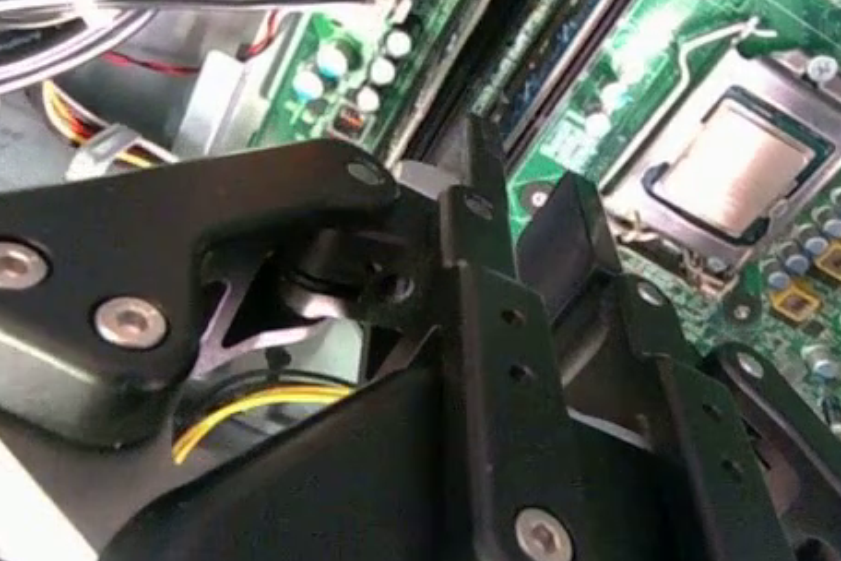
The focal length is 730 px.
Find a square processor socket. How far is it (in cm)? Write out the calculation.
Position in the image: (744, 163)
Endpoints: (695, 216), (773, 126)
Size in the image = sqrt((773 - 695)^2 + (216 - 126)^2) = 119 px
Actual size ≈ 3.2 cm
Distance = focal length * actual size / size in the image = 730 * 3.2 / 119 = 19.6 cm
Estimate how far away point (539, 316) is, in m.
0.095
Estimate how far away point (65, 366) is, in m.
0.064
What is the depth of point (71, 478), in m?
0.066
